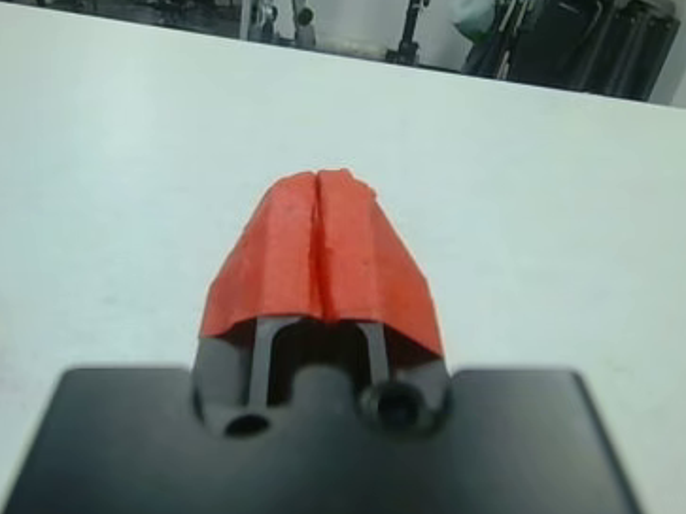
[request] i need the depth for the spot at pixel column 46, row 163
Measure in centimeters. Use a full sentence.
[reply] Relative to the camera, the spot at pixel column 46, row 163 sits at a depth of 30.0 cm.
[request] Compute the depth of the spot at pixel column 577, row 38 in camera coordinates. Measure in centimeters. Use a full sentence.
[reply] The distance between the lens and the spot at pixel column 577, row 38 is 151.7 cm.
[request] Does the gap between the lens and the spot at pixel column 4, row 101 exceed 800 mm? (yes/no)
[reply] No
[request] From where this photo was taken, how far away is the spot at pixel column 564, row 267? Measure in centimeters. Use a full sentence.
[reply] The camera is separated from the spot at pixel column 564, row 267 by 30.4 cm.
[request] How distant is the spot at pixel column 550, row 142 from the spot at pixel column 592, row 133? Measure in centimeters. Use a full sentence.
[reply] Going straight from the spot at pixel column 592, row 133 to the spot at pixel column 550, row 142 covers 7.4 cm.
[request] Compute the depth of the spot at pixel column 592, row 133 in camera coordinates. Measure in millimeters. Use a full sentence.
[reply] The camera sees the spot at pixel column 592, row 133 at a depth of 533 mm.
